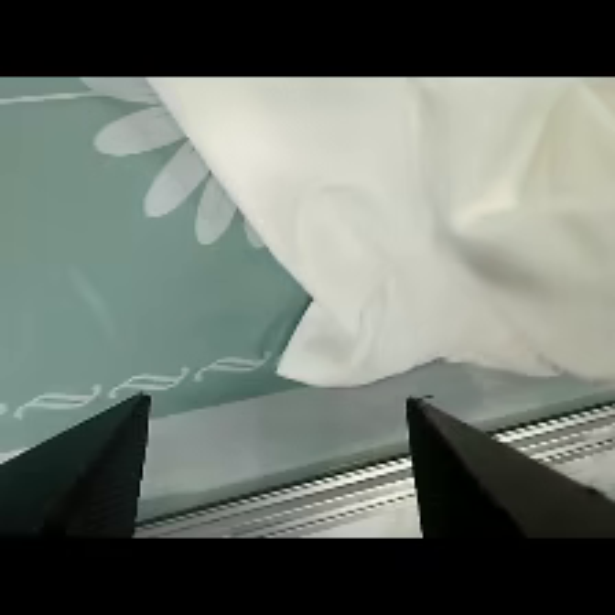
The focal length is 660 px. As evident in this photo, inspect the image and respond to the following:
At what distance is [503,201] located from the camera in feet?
0.919

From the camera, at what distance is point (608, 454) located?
15.34 inches

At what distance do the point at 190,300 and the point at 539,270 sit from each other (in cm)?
16.2

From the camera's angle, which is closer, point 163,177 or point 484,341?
point 163,177

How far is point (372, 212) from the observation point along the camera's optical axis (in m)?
0.264

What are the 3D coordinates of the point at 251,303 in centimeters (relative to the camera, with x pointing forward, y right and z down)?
(26.8, -1.4, -0.6)

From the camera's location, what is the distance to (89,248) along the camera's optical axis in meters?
0.236

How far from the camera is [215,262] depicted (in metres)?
0.254

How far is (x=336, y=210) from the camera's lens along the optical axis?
26.0cm

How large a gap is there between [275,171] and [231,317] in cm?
6.1

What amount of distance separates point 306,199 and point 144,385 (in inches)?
3.93

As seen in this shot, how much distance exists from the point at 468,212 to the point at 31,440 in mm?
202

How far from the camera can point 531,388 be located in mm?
350

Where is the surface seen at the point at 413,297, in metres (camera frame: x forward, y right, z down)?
(0.288, 0.055, -0.009)

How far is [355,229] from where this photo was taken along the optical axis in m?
0.266

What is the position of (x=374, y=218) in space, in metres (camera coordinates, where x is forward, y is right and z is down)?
(0.266, 0.036, -0.040)

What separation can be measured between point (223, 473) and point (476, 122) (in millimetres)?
188

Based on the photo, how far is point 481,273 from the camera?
0.962 feet

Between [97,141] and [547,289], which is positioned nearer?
[97,141]

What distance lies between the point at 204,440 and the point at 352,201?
0.123 meters

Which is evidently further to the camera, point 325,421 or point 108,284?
point 325,421
